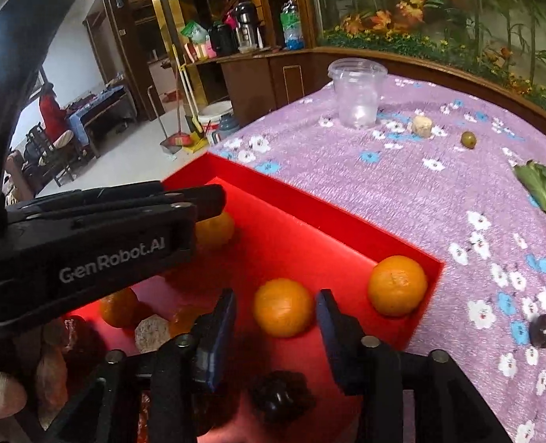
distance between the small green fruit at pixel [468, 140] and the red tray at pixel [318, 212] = 26.3 cm
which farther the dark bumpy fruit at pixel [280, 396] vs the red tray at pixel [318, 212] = the red tray
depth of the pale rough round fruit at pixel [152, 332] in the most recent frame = 12.6 cm
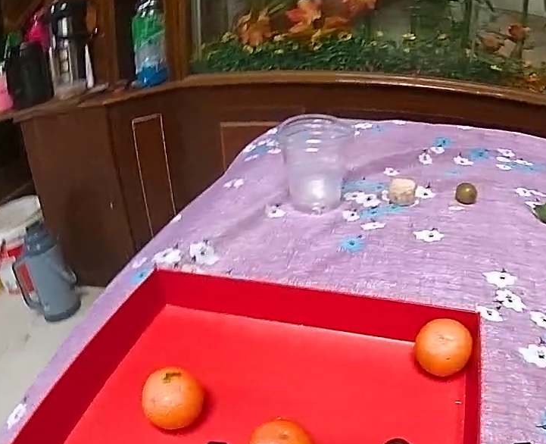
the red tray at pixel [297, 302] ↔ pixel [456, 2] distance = 128.3 cm
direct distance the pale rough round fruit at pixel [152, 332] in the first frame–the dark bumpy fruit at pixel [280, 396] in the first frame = 8.7 cm
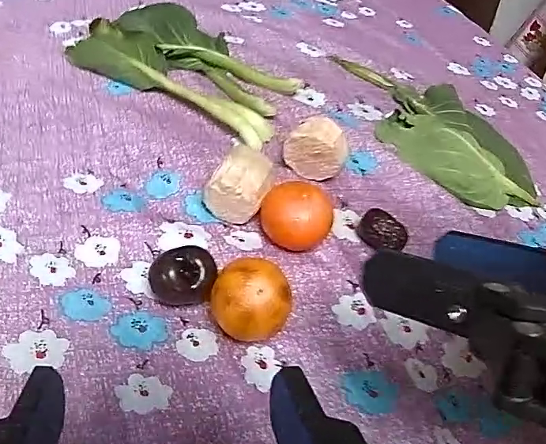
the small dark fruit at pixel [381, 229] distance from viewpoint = 24.3 cm
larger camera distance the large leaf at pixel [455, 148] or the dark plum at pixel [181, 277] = the large leaf
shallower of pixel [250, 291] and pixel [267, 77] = pixel [250, 291]
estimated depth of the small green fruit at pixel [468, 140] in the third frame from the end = 23.4 cm
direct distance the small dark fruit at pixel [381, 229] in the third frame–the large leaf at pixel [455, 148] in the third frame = 10.9 cm
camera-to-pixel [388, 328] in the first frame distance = 12.3 cm
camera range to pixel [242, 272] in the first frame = 16.9 cm
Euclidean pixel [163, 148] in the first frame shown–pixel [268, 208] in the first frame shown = 222.9 cm
